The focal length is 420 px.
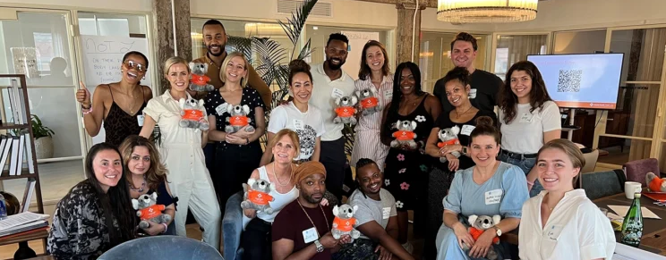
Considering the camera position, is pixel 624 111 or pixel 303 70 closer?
pixel 303 70

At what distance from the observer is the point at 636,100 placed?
6.07m

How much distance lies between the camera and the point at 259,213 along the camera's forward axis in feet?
8.43

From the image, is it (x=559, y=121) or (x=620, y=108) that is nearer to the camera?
(x=559, y=121)

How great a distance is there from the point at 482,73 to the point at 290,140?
1656mm

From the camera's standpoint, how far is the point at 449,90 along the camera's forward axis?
278cm

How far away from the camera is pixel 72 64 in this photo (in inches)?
165

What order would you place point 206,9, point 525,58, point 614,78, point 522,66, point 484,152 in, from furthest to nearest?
point 525,58 > point 614,78 > point 206,9 > point 522,66 > point 484,152

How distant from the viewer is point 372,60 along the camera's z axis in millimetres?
3167

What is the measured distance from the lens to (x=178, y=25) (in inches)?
175

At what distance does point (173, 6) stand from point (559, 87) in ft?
17.7

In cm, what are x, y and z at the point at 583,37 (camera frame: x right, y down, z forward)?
(408, -152, 674)

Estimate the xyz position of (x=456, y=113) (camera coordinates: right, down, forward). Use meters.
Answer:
(0.84, -0.11, 2.83)

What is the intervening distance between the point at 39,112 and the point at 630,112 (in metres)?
7.84

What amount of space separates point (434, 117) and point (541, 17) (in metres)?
4.88

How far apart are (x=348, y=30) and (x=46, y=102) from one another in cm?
375

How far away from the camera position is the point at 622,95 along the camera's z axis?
20.4ft

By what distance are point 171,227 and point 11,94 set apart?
5.01ft

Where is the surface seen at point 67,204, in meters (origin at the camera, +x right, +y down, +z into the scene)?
(-1.24, 0.35, 1.95)

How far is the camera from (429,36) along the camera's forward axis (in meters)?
6.79

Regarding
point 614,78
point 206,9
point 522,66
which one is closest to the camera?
point 522,66

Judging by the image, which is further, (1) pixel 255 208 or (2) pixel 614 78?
(2) pixel 614 78

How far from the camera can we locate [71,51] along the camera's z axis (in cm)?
416
